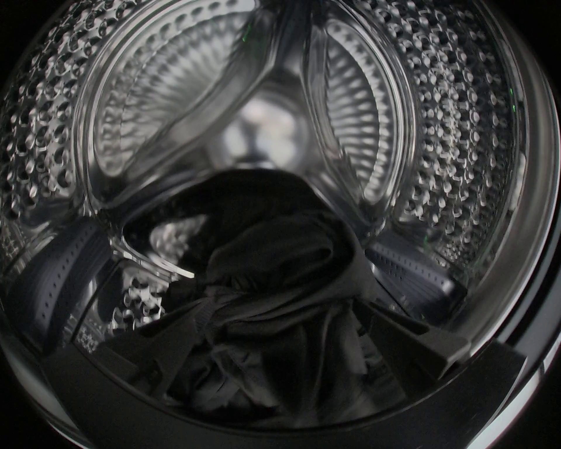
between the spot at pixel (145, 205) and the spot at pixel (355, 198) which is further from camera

the spot at pixel (355, 198)

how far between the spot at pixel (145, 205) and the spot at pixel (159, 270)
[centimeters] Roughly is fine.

11 centimetres

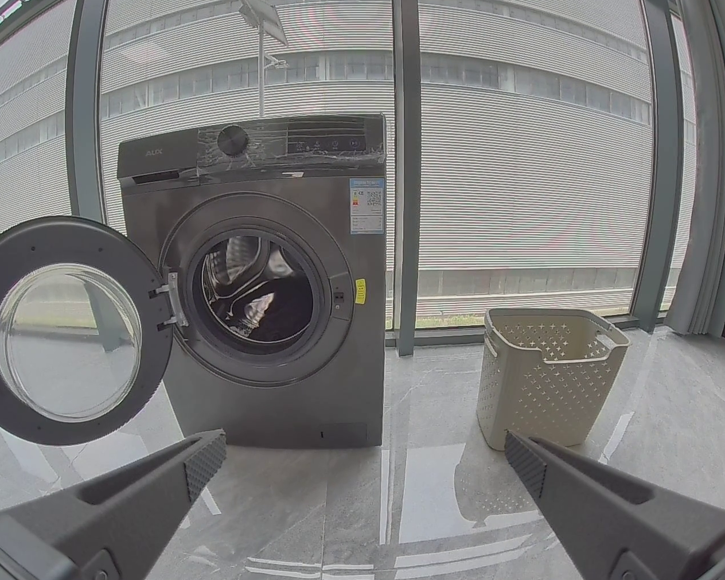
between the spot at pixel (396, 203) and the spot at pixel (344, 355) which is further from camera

the spot at pixel (396, 203)

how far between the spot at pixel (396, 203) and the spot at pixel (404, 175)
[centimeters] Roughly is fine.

12 centimetres

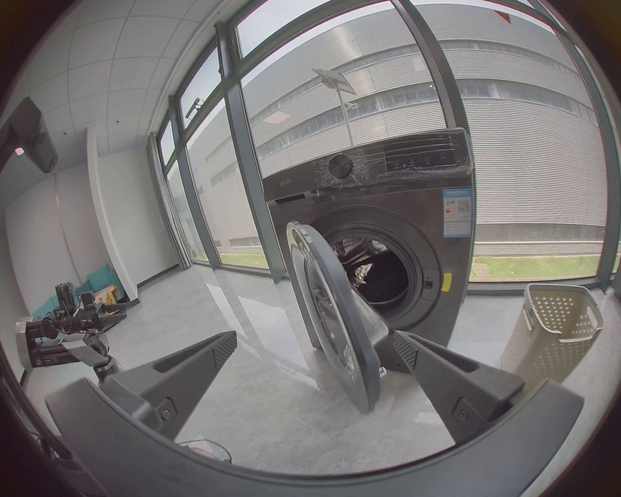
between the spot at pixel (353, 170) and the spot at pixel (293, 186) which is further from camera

the spot at pixel (293, 186)

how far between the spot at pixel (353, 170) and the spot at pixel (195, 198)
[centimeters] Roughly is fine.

258 centimetres

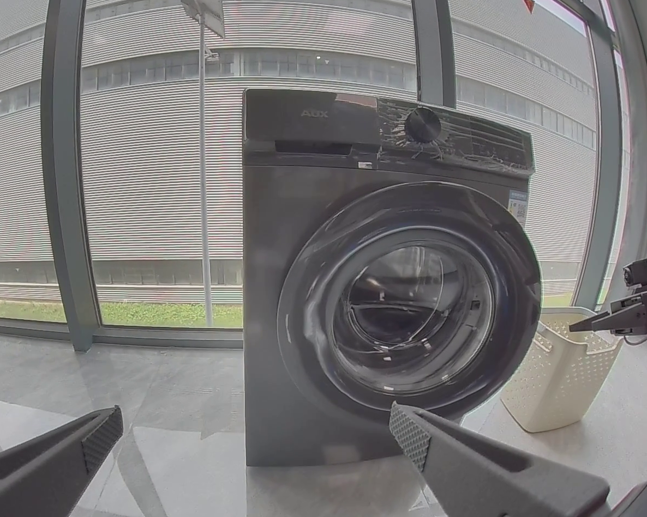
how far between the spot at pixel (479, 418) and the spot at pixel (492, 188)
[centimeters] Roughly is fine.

77 centimetres

